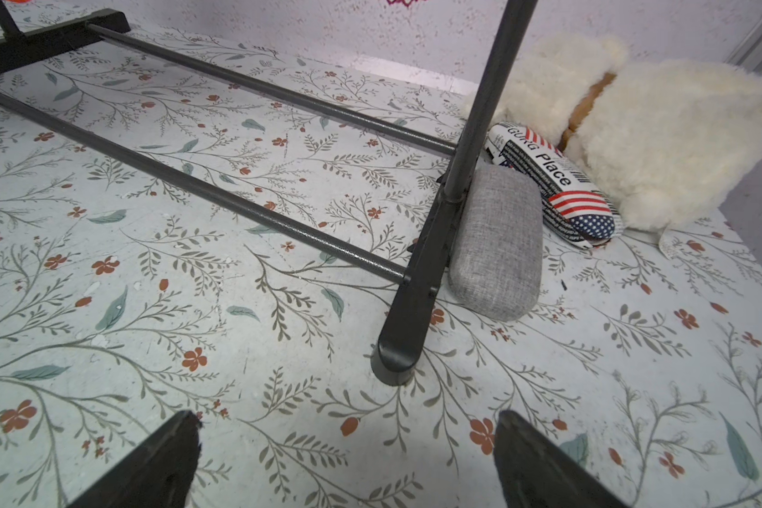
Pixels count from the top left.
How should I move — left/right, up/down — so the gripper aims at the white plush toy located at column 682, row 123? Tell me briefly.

27.4 centimetres right and 6.7 centimetres up, then it's aligned.

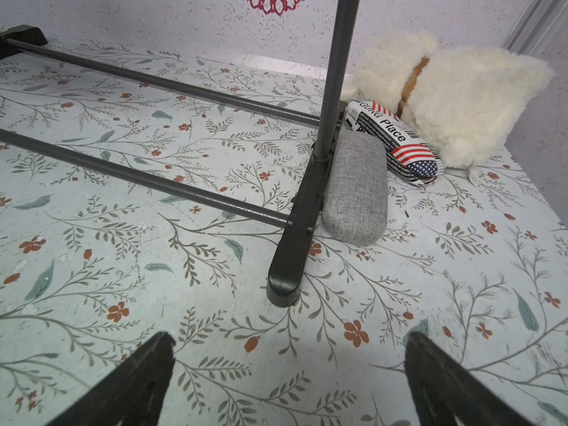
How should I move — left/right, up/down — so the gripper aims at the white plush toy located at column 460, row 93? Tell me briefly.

20.2 centimetres right and 7.7 centimetres up, then it's aligned.

